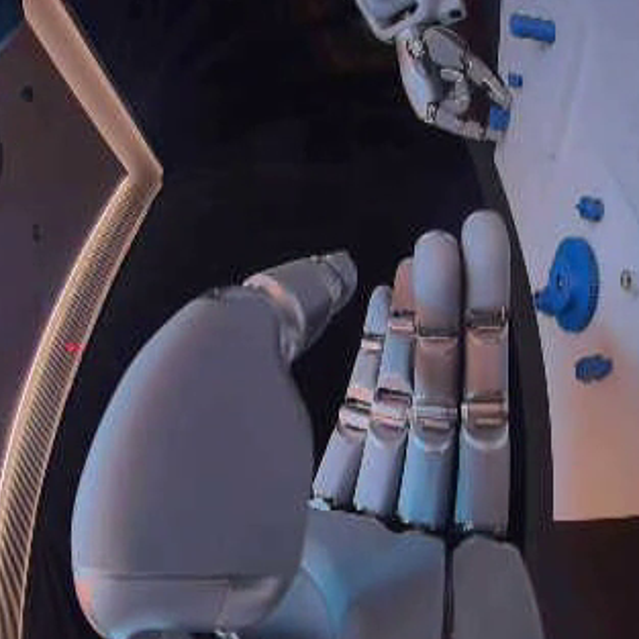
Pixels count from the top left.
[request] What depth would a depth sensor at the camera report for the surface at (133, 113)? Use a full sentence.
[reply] Seen from the camera, the surface at (133, 113) lies at a depth of 1188 mm.
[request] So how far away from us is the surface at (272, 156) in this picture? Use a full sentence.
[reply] The surface at (272, 156) lies at roughly 1139 mm from the camera.
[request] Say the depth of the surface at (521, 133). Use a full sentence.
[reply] Looking through the camera, the surface at (521, 133) is about 252 mm away.
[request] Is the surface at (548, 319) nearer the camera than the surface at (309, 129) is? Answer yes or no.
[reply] Yes
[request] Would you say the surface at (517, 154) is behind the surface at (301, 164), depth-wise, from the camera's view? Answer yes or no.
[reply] No
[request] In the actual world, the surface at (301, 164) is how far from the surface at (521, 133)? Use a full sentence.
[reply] The 3D distance between the surface at (301, 164) and the surface at (521, 133) comes to 918 mm.
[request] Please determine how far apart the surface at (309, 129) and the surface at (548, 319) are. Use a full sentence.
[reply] Between the surface at (309, 129) and the surface at (548, 319), the distance is 1151 mm.
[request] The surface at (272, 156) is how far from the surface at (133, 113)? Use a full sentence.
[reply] A straight line from the surface at (133, 113) to the surface at (272, 156) would be 904 mm long.
